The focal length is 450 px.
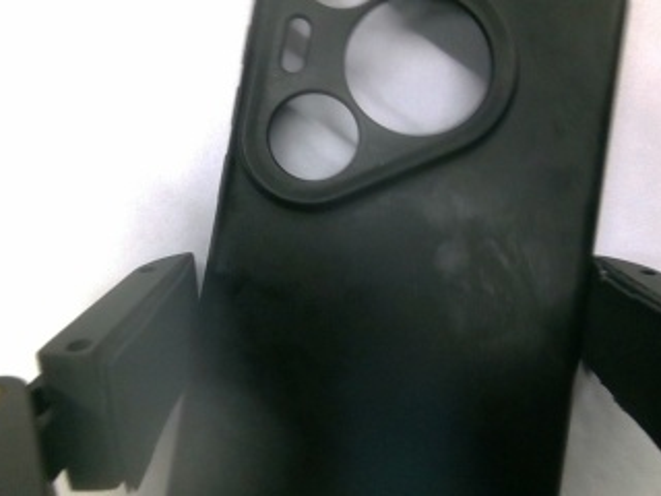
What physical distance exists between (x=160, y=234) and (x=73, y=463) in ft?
0.19

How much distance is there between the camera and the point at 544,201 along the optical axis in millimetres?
78

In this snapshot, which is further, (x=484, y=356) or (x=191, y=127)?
(x=191, y=127)

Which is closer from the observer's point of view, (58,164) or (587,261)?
(587,261)

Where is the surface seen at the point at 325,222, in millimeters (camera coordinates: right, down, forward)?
(-1, -5, 80)

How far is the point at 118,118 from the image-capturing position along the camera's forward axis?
0.11 m

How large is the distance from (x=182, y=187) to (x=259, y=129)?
33 mm

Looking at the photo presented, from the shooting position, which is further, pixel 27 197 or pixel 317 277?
pixel 27 197

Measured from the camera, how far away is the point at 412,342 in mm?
79

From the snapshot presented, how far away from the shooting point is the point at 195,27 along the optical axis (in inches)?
4.18

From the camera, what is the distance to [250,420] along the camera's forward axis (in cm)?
8.1

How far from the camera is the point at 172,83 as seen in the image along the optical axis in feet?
0.35

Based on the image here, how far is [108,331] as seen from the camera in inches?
2.47

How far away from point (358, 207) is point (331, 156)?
12mm

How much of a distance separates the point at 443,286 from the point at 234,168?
43 mm

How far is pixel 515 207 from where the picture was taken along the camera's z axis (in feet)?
0.26

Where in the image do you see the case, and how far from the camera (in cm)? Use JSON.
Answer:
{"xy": [405, 238], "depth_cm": 7.9}

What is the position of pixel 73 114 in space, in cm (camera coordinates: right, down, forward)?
(-6.1, -3.2, 10.8)
